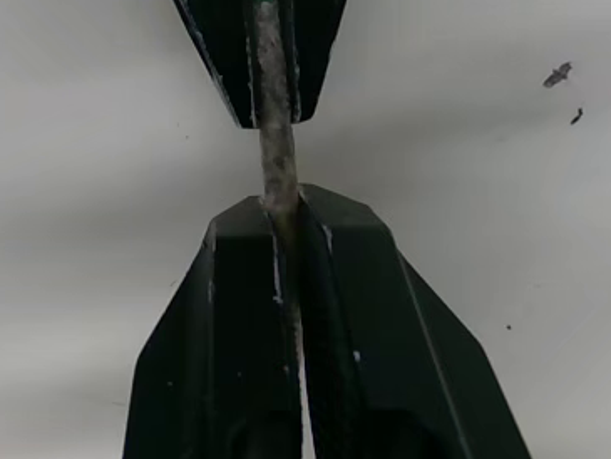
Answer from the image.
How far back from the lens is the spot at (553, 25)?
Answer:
Roughly 144 millimetres
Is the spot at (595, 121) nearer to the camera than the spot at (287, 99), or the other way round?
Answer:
The spot at (287, 99)
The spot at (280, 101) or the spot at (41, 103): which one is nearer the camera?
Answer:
The spot at (280, 101)
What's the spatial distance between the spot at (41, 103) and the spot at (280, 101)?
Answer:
Roughly 68 millimetres
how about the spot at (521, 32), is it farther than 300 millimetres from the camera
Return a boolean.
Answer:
False
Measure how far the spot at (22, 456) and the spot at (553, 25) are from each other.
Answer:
Roughly 141 millimetres
